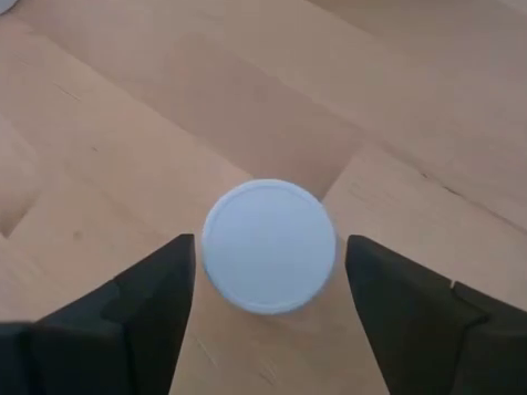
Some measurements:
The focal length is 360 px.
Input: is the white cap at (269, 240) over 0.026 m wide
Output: Yep
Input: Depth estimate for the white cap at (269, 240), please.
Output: About 11.3 cm
